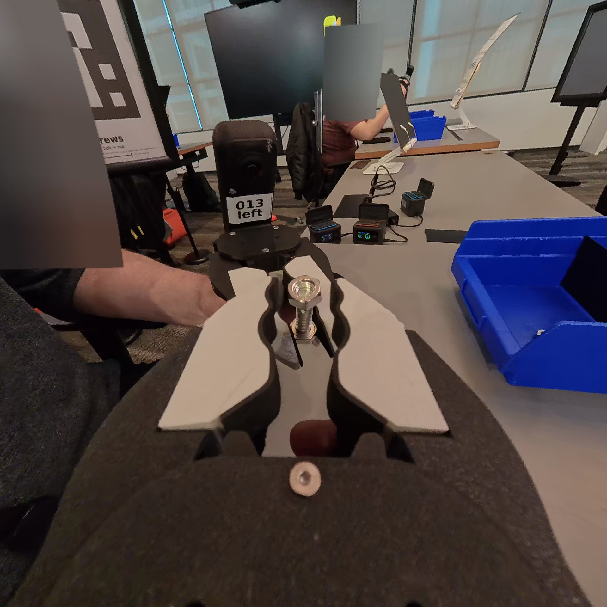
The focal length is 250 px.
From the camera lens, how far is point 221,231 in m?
2.757

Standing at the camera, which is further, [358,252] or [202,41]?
[202,41]

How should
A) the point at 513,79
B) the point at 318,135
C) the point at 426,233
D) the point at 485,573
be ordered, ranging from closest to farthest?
the point at 485,573, the point at 426,233, the point at 318,135, the point at 513,79

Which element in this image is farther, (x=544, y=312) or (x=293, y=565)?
(x=544, y=312)

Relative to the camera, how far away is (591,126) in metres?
3.487

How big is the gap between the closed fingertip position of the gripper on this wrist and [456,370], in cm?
24.5

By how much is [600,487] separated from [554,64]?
5.435m

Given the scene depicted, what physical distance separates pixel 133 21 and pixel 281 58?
10.844 feet

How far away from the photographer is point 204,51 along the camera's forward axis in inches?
161.83

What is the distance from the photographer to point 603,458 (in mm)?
211

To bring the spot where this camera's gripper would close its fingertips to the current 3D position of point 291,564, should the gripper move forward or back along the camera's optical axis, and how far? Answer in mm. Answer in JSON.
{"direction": "back", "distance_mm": 103}

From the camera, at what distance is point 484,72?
3537mm

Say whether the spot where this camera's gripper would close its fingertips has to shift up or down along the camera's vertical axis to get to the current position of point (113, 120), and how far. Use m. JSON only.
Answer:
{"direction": "up", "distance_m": 0.330}

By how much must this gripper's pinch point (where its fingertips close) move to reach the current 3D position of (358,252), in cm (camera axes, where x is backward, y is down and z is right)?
(-39.6, -9.7, 11.6)

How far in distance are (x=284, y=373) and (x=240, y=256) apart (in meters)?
0.168

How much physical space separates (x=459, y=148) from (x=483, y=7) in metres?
3.658

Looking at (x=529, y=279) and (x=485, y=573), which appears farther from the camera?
(x=529, y=279)

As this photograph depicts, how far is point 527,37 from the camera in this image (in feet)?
10.649

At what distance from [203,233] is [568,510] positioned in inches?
118.94

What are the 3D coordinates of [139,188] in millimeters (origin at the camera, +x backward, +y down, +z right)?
(-1377, -620, -886)

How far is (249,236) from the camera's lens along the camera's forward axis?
0.740 ft

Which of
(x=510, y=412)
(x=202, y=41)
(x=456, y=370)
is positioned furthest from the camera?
(x=202, y=41)

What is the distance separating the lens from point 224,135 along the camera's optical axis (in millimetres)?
170

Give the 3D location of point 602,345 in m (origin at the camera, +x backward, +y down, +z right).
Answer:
(-0.206, 0.034, 0.241)

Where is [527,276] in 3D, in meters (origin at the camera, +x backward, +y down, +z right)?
(-0.381, -0.040, 0.335)

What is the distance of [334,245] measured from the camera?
1.885ft
